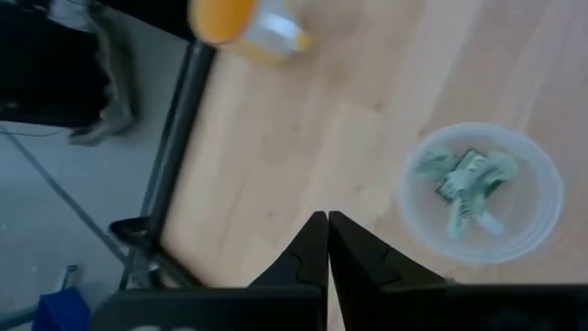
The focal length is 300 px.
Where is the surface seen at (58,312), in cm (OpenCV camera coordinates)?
(-164.2, 98.8, 203.0)

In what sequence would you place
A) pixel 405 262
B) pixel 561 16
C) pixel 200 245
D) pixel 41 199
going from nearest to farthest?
pixel 405 262 → pixel 561 16 → pixel 200 245 → pixel 41 199

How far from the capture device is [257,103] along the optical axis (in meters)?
0.372

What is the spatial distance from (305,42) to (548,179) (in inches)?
10.26

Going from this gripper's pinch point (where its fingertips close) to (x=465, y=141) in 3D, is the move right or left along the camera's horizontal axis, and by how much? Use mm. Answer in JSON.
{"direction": "right", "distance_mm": 138}

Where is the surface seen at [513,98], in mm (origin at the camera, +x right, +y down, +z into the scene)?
(178, -57, 242)

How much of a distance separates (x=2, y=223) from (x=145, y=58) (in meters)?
2.438

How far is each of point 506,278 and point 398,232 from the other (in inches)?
3.69

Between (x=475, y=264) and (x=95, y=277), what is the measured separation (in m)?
2.467

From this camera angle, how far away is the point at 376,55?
29.7cm

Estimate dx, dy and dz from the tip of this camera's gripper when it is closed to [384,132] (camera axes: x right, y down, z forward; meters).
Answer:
(0.077, -0.055, 0.186)

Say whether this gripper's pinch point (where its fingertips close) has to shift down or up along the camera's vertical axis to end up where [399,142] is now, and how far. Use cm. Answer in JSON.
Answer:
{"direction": "up", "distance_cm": 4.4}

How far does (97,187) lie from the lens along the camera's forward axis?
2047mm

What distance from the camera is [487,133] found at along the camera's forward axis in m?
0.252

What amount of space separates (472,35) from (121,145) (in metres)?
2.071

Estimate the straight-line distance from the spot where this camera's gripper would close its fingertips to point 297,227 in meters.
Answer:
0.247

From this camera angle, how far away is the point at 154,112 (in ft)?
5.644

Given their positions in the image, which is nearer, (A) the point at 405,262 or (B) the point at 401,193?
(A) the point at 405,262

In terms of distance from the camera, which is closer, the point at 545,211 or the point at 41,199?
the point at 545,211

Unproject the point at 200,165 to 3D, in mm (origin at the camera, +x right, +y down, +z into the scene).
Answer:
(-138, -4, 427)

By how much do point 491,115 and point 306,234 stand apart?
9.45 inches

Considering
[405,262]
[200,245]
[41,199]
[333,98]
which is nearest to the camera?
[405,262]

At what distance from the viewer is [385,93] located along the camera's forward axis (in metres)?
0.293

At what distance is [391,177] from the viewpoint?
29.3 cm

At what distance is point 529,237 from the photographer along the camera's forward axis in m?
0.240

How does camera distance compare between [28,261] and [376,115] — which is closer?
[376,115]

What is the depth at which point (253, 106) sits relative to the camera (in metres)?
0.376
